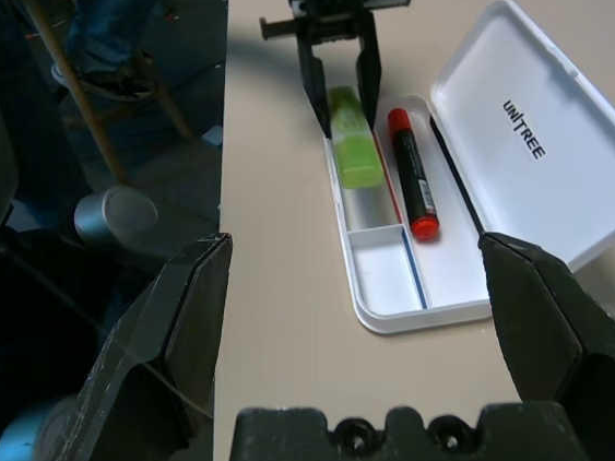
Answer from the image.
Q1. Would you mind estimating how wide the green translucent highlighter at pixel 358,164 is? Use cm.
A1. I'd estimate 2.5 centimeters.

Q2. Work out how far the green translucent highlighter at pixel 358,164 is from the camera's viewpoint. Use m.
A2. Somewhere near 0.256 meters.

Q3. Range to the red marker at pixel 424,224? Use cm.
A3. Looks like 26.7 centimeters.

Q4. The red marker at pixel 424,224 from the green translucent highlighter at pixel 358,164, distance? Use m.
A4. Best guess: 0.056 meters.

